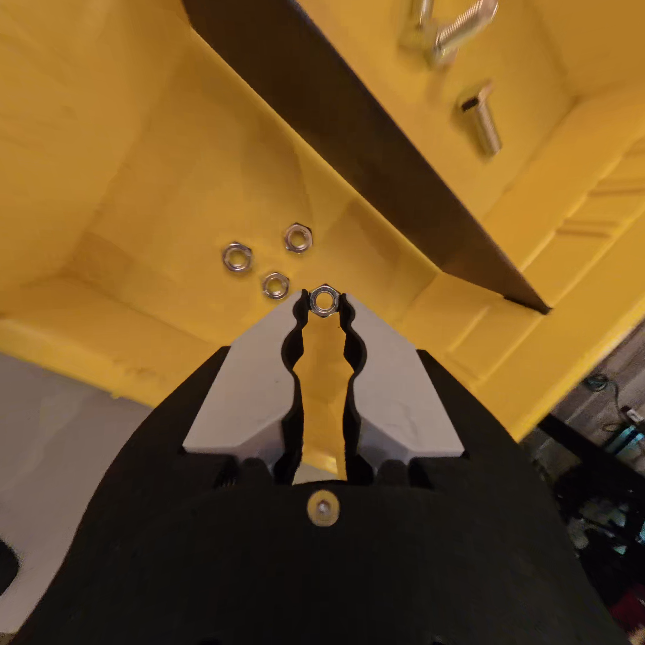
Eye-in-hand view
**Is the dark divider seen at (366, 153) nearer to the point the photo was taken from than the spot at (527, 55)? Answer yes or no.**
yes

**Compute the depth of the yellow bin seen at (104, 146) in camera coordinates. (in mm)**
115 millimetres

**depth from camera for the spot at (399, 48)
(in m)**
0.143 metres

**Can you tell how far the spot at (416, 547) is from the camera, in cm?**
4.5 centimetres

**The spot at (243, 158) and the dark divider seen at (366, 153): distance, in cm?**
7.0 centimetres

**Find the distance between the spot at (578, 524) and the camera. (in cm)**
194.6 centimetres

